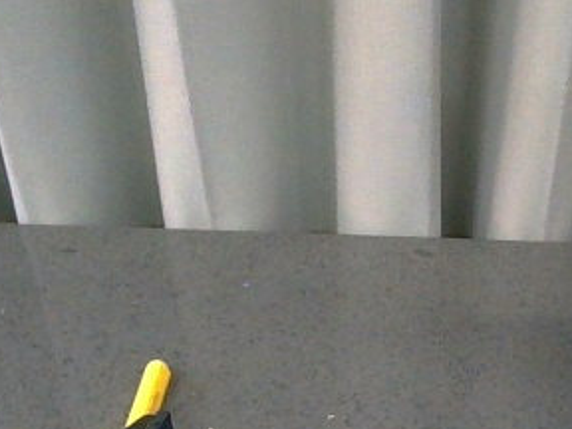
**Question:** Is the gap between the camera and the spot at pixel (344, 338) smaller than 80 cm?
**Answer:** Yes

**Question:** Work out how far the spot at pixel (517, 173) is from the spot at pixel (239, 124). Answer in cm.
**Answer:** About 22.4 cm

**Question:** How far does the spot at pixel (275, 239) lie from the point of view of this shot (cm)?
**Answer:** About 67.2 cm

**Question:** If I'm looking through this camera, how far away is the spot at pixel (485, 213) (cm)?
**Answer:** About 65.7 cm

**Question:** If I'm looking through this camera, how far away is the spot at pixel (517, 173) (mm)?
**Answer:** About 621 mm

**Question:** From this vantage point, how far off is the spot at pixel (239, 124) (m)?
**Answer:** About 0.647 m

